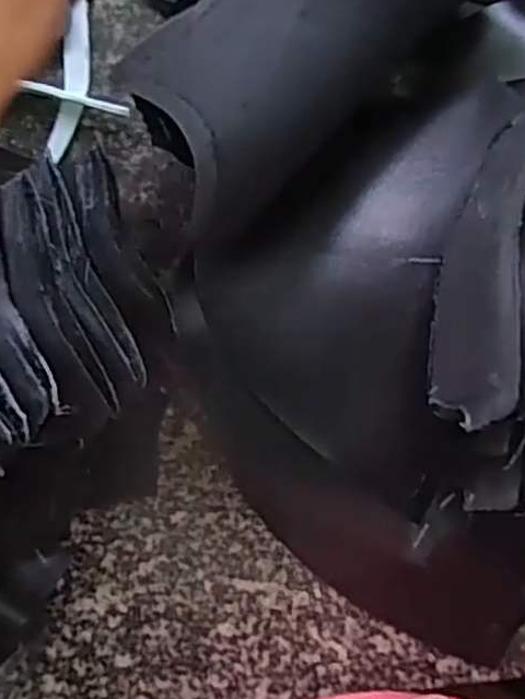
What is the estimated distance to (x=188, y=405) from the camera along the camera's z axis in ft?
1.19

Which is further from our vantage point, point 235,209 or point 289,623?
point 289,623

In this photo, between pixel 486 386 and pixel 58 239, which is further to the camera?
pixel 58 239

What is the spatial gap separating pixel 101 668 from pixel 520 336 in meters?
0.25

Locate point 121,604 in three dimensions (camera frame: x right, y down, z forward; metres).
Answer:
(-0.067, 0.121, 0.360)

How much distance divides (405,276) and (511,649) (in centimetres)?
17.6

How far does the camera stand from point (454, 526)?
13.34 inches

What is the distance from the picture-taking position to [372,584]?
346 mm

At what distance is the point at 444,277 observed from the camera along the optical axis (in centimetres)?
29.7

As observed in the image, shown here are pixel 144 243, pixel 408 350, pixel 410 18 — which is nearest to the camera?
pixel 408 350

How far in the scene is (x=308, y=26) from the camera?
12.04 inches

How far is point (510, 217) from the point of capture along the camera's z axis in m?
0.26

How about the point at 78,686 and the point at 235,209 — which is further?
the point at 78,686

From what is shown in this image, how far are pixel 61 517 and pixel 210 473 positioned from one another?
0.08 meters

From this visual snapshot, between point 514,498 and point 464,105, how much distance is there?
0.582 feet

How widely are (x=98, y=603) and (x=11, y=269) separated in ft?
0.54

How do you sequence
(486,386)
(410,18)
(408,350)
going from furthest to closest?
(410,18), (408,350), (486,386)

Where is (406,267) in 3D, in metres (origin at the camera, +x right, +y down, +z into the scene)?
(0.061, -0.035, 0.315)

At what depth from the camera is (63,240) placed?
32.8 cm

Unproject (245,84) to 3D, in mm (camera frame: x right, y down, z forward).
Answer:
(-7, -110, 300)

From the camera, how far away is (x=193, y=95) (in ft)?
0.99

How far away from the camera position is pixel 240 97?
29.9cm

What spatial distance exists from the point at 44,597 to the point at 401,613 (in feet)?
0.55
